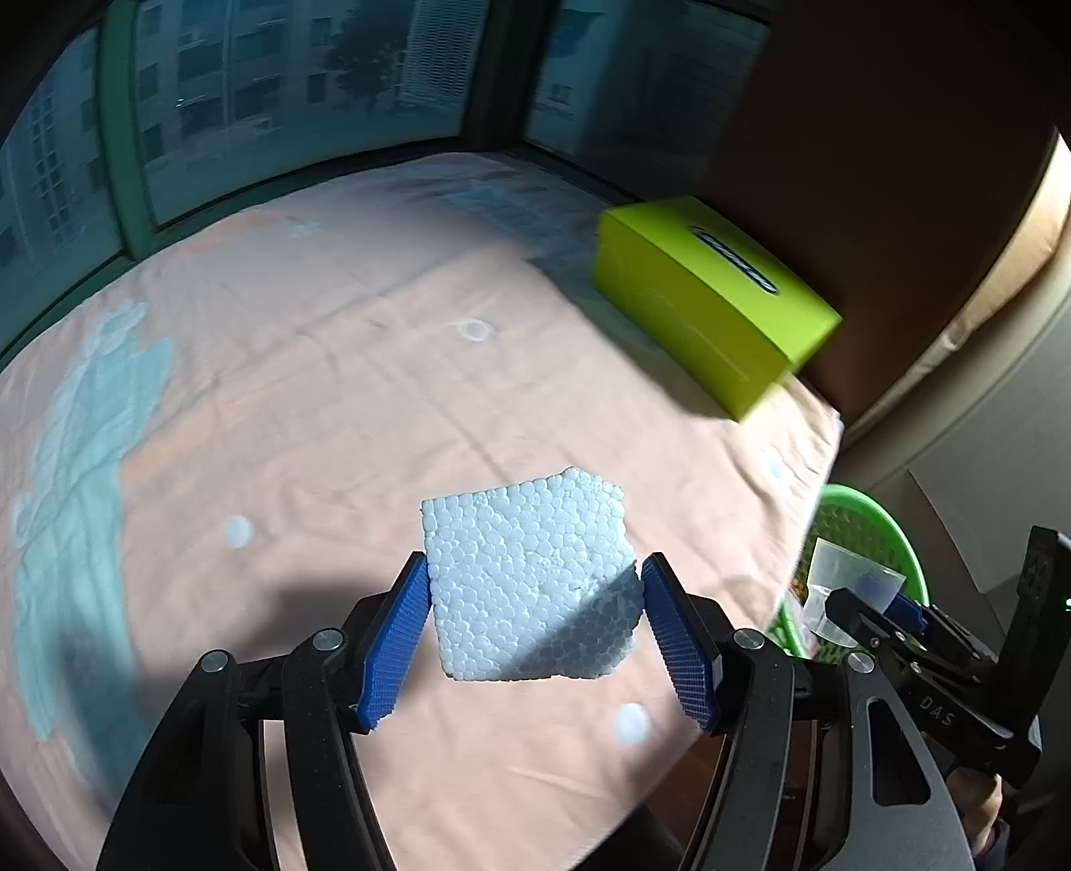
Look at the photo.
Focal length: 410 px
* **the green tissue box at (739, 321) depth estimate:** 11 inches.
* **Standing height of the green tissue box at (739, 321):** 4 inches.
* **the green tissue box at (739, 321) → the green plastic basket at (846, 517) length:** 13 inches.
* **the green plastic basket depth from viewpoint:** 16 inches.
